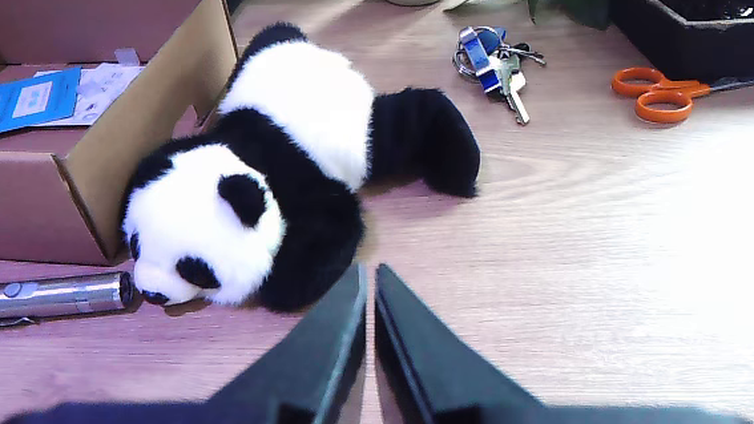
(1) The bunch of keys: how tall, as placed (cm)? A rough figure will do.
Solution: 2 cm
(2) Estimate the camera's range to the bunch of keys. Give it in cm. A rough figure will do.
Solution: 40 cm
